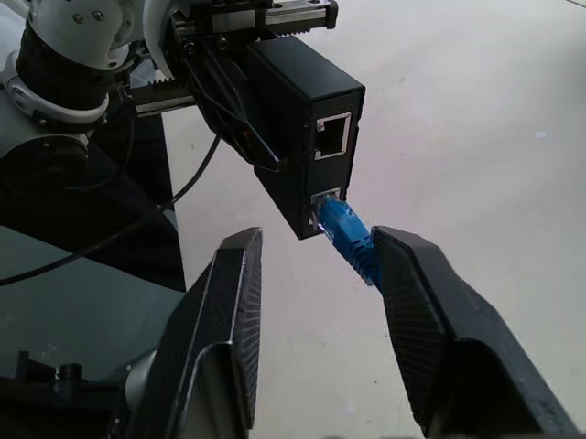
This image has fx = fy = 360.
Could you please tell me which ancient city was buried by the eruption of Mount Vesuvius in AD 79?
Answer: Pompeii was buried by the eruption, along with nearby towns such as Herculaneum.
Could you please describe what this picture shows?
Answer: A robot gripper's dark fingers are in the foreground near a blue cable connector at a port on a black box, which is held by another robotic arm above a pale surface.
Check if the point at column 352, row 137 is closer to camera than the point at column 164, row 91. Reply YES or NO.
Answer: YES
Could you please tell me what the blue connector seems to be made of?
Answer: It seems to be made of plastic.
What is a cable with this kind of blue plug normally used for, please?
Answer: Connecting devices to a wired network.
